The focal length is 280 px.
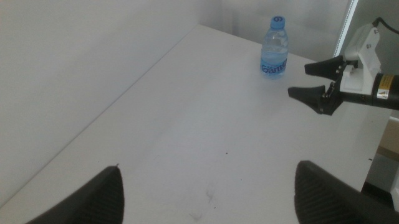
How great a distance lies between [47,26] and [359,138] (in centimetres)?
66.7

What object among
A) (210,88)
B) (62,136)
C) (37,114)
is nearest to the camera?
(37,114)

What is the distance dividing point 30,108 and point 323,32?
783 mm

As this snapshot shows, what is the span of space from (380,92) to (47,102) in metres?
0.627

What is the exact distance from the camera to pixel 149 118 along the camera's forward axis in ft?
2.412

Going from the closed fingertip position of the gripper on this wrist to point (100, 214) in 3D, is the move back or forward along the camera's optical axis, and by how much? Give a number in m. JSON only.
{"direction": "back", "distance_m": 0.024}

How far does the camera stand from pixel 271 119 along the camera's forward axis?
66.0cm

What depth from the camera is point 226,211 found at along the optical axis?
54.6 centimetres

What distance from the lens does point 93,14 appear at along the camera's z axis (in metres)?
0.610

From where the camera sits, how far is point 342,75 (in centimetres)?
47.7

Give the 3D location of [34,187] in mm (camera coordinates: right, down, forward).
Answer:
(-376, 175, 649)

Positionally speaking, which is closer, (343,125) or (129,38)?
(343,125)

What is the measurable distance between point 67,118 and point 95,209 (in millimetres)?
641

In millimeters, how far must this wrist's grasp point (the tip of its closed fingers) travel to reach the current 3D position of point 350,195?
53

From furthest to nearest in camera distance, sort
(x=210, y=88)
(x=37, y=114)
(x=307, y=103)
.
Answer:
(x=210, y=88) > (x=37, y=114) > (x=307, y=103)

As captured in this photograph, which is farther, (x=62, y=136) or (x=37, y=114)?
(x=62, y=136)

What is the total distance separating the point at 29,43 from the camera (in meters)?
0.527

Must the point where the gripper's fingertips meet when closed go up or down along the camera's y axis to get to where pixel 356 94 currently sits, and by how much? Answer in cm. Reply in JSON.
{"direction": "up", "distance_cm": 6.0}

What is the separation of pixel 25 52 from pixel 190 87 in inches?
15.29

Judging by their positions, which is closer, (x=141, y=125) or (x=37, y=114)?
(x=37, y=114)

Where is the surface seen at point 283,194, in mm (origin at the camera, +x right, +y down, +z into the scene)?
(163, 160, 549)

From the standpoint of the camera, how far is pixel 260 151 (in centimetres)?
61.5

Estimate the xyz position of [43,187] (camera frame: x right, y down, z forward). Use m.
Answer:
(-0.354, 0.173, 0.647)

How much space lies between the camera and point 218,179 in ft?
1.951

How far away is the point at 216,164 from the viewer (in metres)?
0.616

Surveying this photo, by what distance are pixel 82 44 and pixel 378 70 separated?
57.0cm

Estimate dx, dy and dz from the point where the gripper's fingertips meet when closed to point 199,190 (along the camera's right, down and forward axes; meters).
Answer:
(-0.004, 0.132, 0.467)
